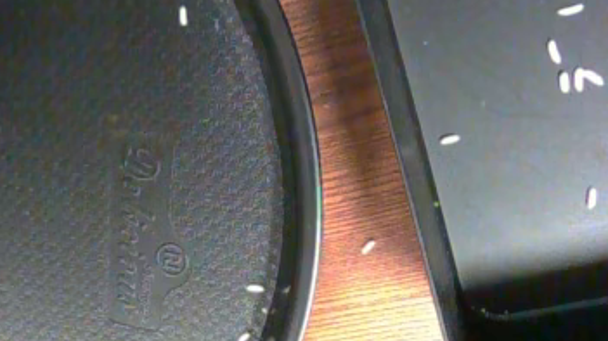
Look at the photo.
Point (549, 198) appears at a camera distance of 21 centimeters.
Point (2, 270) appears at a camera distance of 24 centimeters.
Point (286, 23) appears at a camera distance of 19 centimeters.
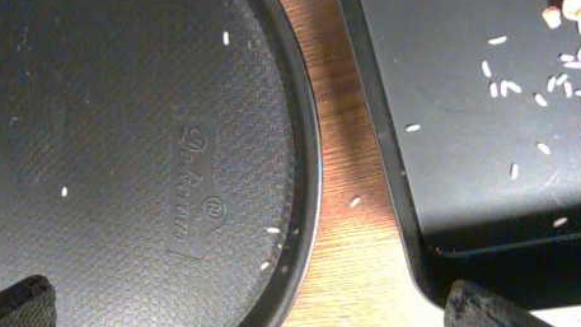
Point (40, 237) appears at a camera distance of 27 centimeters.
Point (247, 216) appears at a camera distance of 24 centimeters.
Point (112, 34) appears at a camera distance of 22 centimeters.
